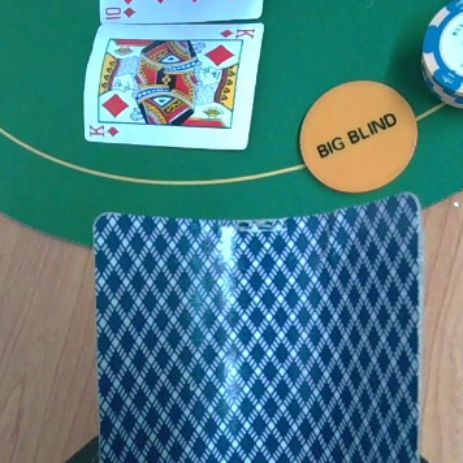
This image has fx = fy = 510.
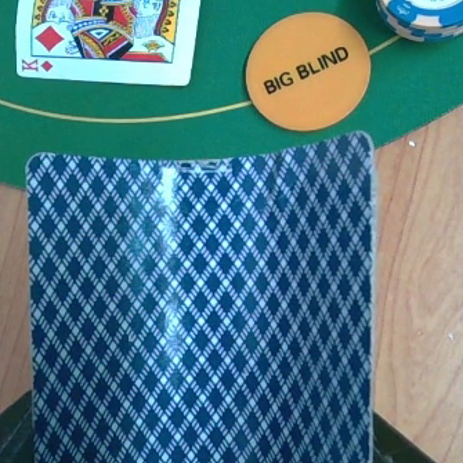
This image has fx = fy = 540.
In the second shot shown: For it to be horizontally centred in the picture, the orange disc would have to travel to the left.
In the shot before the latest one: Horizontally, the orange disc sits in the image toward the right.
